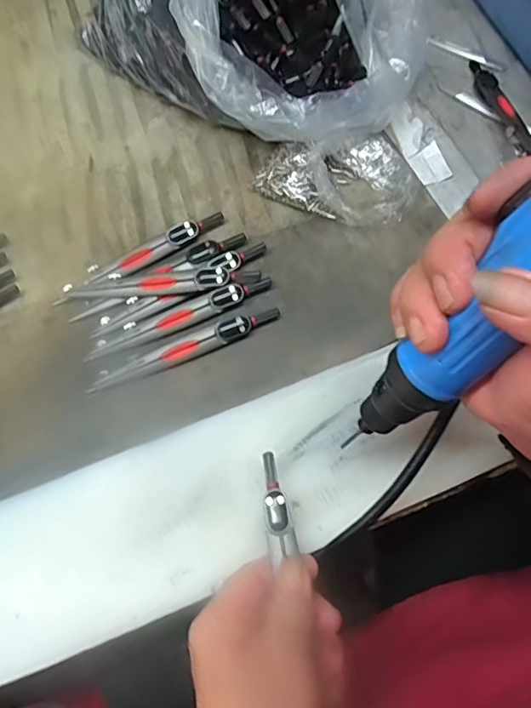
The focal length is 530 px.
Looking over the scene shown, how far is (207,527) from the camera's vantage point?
30.0 centimetres

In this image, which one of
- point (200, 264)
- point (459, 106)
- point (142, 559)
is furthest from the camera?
point (459, 106)

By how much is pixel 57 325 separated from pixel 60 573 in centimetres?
16.3

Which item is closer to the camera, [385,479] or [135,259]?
[385,479]

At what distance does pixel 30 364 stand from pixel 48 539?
0.388 ft

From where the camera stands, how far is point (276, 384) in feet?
1.12

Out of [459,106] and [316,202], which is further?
[459,106]

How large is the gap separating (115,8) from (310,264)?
255 millimetres

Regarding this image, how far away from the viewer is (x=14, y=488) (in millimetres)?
318

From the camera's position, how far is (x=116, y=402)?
13.21 inches

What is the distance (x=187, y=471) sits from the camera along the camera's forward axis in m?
0.31

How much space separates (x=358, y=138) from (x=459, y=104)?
108 mm

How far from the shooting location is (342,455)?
311 millimetres

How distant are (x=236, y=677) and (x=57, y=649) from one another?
120 mm

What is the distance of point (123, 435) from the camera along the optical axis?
32.7 cm

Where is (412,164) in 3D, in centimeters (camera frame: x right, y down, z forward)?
(11.3, -14.6, 40.6)

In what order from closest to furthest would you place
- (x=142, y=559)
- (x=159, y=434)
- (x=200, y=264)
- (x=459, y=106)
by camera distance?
(x=142, y=559), (x=159, y=434), (x=200, y=264), (x=459, y=106)

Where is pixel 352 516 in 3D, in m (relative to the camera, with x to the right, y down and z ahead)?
(0.048, 0.090, 0.292)

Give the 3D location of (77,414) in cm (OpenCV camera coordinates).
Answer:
(-12.1, 3.9, 33.7)

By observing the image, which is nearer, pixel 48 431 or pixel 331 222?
pixel 48 431

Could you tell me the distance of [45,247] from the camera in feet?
1.27

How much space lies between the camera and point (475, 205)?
0.18m

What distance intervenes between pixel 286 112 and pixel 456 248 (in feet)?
0.75
